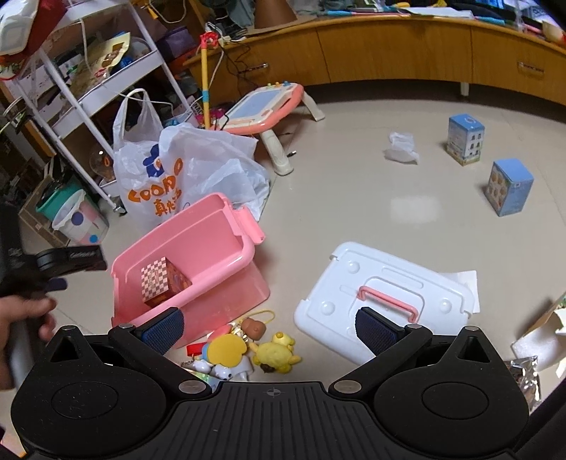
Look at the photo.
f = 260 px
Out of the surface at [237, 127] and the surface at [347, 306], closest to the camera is the surface at [347, 306].
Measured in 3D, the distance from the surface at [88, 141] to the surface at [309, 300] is 0.853 meters.
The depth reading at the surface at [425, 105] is 0.710 meters.
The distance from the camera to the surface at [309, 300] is 0.440 meters.
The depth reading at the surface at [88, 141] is 0.684 meters.
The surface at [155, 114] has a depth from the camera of 0.592 meters.
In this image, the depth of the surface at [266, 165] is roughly 0.746 meters.
